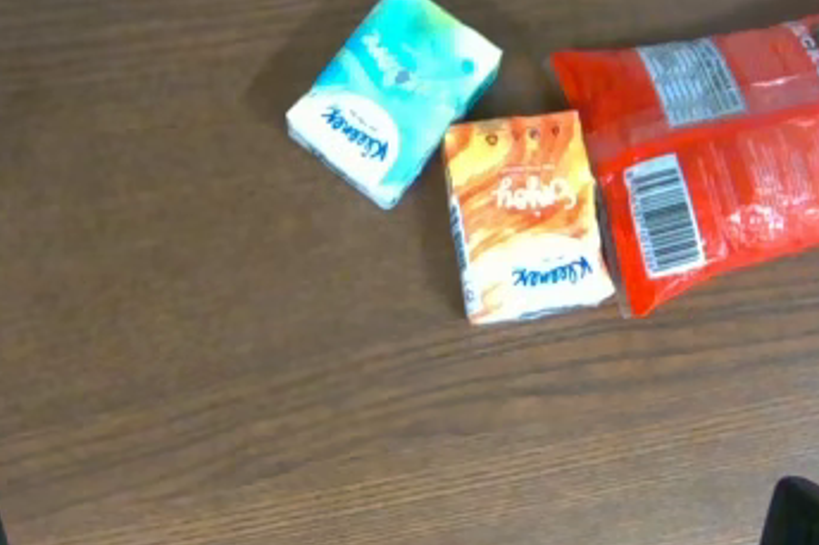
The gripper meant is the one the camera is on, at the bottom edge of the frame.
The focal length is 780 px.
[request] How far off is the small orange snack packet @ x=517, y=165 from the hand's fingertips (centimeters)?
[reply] Approximately 21.5 cm
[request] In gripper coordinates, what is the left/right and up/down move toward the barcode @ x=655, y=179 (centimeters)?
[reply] Right 10.1 cm, down 3.1 cm
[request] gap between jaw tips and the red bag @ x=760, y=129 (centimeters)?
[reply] Approximately 25.9 cm
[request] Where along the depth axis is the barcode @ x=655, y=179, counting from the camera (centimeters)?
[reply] Approximately 29.2 cm
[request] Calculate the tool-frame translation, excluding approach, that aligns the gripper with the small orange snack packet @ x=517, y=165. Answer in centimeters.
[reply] Right 4.9 cm, down 2.7 cm
